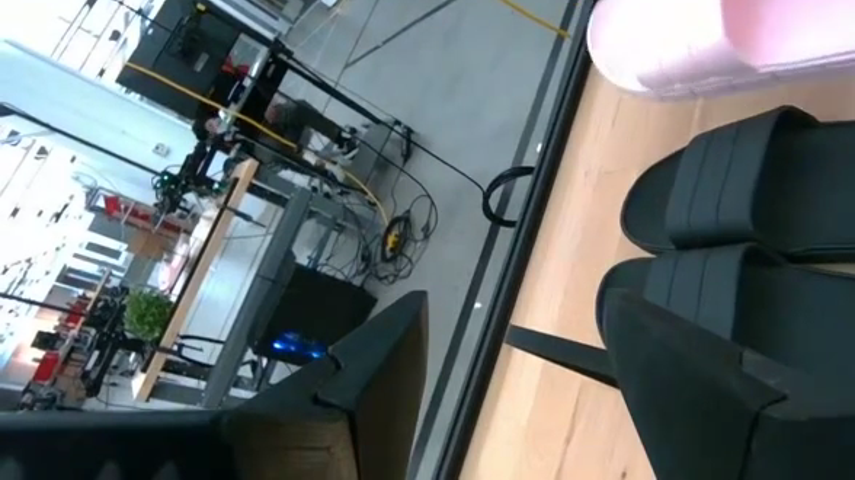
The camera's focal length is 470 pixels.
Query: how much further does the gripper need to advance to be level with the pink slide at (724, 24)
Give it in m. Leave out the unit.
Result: 0.206
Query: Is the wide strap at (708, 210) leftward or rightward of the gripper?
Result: right
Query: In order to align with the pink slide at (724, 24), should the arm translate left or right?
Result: right
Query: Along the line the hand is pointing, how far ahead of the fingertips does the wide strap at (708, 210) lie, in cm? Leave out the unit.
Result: 18.0
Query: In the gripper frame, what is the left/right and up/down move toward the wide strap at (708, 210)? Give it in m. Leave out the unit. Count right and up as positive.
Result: [0.138, -0.036]
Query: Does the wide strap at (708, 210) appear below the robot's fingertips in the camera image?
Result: no
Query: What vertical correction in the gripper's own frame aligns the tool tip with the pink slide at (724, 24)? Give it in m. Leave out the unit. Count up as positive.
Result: 0.072
